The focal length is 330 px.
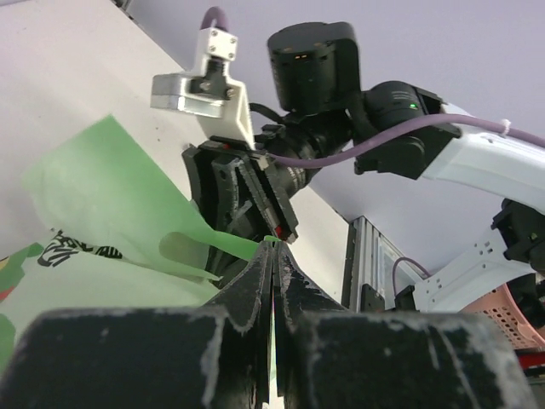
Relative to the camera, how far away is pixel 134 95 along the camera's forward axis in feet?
1.73

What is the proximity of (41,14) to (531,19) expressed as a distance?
762 millimetres

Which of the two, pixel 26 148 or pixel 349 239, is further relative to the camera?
pixel 349 239

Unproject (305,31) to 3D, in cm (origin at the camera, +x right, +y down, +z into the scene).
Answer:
(2.1, -13.1, 25.0)

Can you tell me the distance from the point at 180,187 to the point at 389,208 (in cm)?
55.0

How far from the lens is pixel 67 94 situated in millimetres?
443

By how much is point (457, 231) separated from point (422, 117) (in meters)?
0.68

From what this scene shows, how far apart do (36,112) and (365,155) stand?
394mm

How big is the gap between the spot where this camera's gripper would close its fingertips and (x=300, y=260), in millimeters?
478

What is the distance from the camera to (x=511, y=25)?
553 mm

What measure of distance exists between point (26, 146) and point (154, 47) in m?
0.34

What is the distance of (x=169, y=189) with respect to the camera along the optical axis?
0.23 meters

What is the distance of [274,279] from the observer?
10.2 cm

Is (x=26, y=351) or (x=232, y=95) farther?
(x=232, y=95)

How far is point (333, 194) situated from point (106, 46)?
1.884 feet

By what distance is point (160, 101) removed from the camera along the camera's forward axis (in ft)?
0.72

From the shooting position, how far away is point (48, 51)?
45.2cm

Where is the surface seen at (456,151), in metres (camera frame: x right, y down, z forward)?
(0.157, -0.046, 0.288)

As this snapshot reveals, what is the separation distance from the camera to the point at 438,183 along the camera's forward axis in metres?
0.77

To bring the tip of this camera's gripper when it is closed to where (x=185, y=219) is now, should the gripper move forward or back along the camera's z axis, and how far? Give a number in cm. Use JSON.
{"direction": "forward", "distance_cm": 8.2}

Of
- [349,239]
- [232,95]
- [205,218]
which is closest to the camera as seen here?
[232,95]

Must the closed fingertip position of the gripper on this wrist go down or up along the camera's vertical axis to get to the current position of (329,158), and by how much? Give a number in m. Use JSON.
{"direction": "up", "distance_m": 0.056}

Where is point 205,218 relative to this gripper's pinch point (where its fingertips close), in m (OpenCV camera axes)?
(-0.056, -0.007, 0.121)

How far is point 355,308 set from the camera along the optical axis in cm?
66.1

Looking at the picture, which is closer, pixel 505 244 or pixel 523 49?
pixel 505 244

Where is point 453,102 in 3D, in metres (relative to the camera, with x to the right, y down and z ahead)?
(0.345, -0.198, 0.647)

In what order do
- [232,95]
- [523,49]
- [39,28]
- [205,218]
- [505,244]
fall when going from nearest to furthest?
1. [232,95]
2. [205,218]
3. [505,244]
4. [39,28]
5. [523,49]
